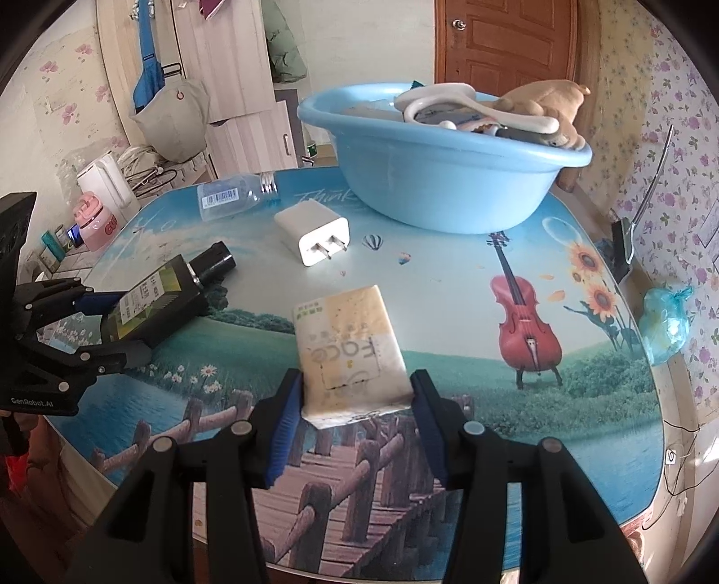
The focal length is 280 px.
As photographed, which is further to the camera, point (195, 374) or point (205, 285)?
point (205, 285)

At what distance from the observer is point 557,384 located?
0.399 feet

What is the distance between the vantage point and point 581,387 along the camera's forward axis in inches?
4.62

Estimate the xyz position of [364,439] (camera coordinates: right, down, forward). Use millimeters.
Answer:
(4, 63, 116)

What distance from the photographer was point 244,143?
873mm

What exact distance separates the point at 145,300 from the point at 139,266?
0.105 m

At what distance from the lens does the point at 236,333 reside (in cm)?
15.7

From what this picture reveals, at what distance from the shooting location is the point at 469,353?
140 millimetres

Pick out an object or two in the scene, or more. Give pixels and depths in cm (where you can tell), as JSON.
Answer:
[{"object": "blue bag", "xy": [665, 324]}, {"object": "cream tissue pack", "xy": [348, 351], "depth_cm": 11.9}, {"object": "basin", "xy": [441, 180], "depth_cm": 14.8}]

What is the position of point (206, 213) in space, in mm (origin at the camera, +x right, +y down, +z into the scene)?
(-146, -88, 229)

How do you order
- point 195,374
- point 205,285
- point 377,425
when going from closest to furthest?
1. point 377,425
2. point 195,374
3. point 205,285

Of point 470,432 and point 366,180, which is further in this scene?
point 366,180

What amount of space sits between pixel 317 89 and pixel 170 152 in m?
0.934

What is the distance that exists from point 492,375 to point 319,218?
14.7 centimetres

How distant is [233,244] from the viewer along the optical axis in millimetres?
216

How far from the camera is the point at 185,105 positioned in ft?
1.973

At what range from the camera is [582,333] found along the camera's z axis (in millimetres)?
139

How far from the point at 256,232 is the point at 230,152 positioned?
3.050 ft
